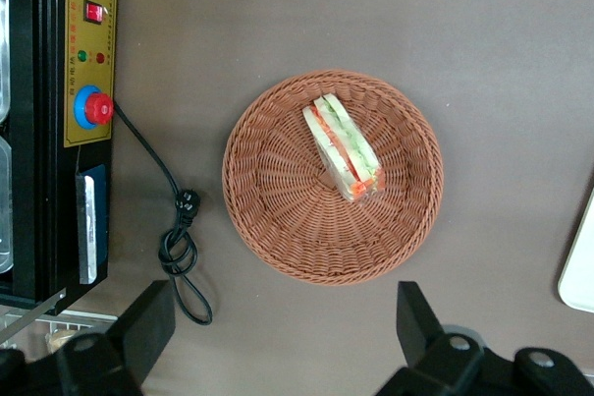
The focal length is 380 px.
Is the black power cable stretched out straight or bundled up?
The cable is partly bundled up in a coil.
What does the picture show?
A wrapped sandwich sits in a round woven basket on a grey surface, with a black machine with a yellow control panel and a coiled black cable to the left, and dark gripper fingers at the bottom edge.
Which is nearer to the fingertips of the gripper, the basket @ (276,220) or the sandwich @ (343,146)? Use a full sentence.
Checking the basket @ (276,220) against the sandwich @ (343,146), the one nearer my gripper is the sandwich.
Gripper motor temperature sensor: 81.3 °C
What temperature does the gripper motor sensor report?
The gripper motor sensor reports 81.3 °C.
